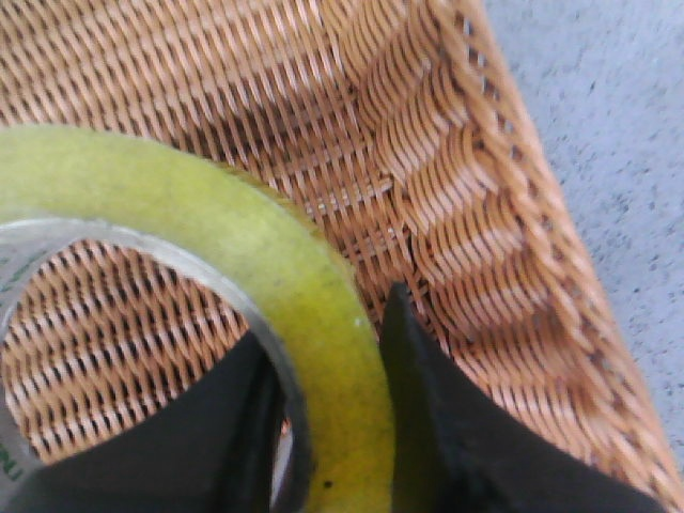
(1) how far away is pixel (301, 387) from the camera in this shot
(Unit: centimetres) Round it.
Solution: Pixel (301, 387) lies at roughly 9 cm from the camera.
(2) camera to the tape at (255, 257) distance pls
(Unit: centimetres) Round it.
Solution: The estimated depth of the tape at (255, 257) from the camera is 9 cm.
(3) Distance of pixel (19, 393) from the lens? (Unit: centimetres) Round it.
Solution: The distance between the lens and pixel (19, 393) is 21 cm.
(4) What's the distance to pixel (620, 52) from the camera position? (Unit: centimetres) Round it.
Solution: The depth of pixel (620, 52) is 23 cm.
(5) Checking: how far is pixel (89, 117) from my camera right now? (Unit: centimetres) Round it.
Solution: From where the picture was taken, pixel (89, 117) is about 22 cm away.
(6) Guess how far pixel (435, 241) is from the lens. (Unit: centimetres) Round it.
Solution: Pixel (435, 241) appears at a camera distance of 20 cm.
